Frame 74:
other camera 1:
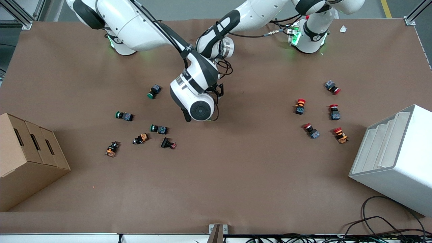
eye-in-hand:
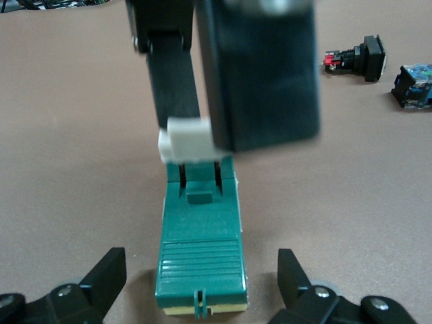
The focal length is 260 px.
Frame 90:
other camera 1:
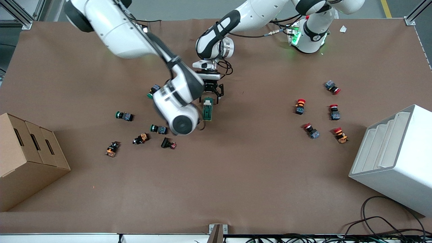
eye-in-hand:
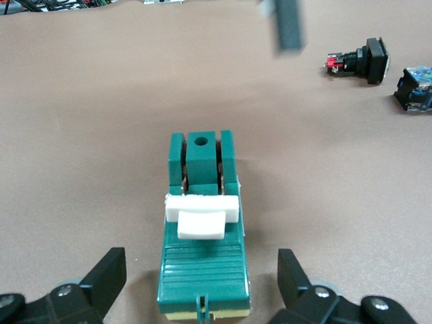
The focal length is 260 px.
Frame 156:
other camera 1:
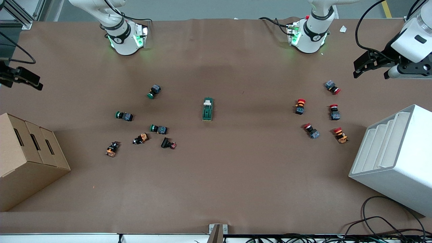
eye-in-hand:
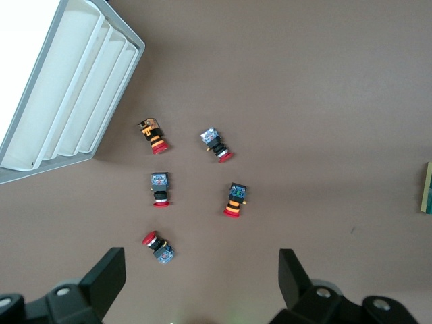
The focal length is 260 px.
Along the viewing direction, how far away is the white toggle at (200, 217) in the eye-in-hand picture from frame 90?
5.3 in.

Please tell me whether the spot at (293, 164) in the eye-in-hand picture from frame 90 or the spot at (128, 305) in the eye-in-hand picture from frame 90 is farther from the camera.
The spot at (293, 164) in the eye-in-hand picture from frame 90.

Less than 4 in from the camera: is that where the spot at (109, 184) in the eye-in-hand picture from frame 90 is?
No.

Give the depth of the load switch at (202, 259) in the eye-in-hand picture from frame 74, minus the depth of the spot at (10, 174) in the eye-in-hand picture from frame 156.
-9.1 in.

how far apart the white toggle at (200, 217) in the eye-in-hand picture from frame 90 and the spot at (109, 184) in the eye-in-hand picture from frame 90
4.3 in.

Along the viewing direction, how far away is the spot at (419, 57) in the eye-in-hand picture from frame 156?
22.7 in.

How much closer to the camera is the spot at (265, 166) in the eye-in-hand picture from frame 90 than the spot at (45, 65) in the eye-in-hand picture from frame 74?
6.2 in.

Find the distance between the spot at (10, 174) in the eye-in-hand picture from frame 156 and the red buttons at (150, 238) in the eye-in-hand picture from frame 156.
13.2 in.

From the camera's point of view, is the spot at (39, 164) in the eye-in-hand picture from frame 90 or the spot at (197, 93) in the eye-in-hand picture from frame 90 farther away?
The spot at (197, 93) in the eye-in-hand picture from frame 90.

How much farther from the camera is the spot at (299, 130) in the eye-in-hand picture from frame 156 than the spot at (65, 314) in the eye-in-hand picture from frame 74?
20.1 in.

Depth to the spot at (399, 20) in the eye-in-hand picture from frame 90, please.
16.9 in.

